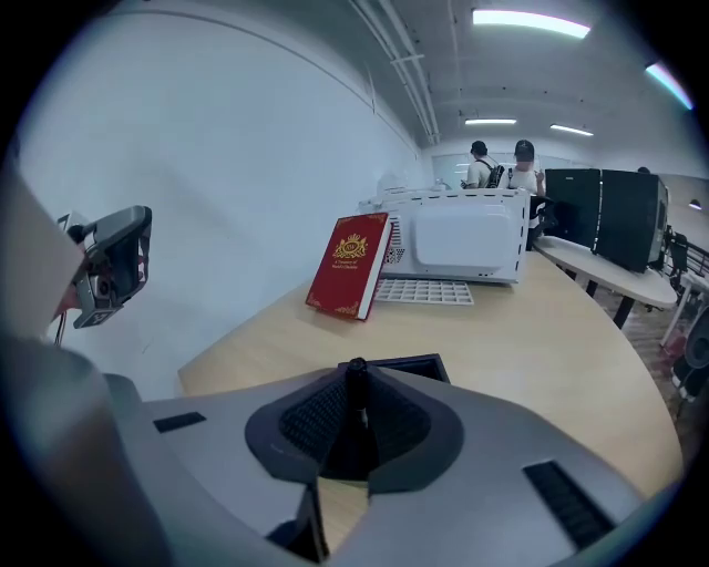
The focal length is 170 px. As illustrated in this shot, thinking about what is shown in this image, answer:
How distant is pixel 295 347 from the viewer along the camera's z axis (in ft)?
1.110

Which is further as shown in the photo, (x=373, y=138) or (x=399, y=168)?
(x=399, y=168)

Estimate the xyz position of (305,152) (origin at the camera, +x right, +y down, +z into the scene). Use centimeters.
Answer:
(-28.0, -72.7, 76.4)

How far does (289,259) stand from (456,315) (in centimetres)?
72.2

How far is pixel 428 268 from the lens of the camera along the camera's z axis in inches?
18.21

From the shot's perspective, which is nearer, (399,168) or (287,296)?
(287,296)

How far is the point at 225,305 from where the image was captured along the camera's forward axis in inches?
20.50

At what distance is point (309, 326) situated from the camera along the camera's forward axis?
402 mm

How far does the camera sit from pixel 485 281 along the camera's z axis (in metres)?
0.403

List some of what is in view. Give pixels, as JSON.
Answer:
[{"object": "black pen", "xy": [358, 381]}]

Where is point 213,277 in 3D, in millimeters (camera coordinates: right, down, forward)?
(-496, -22, 478)

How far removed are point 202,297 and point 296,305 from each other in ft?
1.105

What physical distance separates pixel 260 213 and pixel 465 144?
5.889 m

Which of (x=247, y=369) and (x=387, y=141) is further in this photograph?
(x=387, y=141)

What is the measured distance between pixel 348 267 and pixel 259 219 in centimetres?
49.0

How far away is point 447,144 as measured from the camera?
3699mm

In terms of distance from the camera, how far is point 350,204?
3.931 ft

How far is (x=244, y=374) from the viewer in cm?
27.7
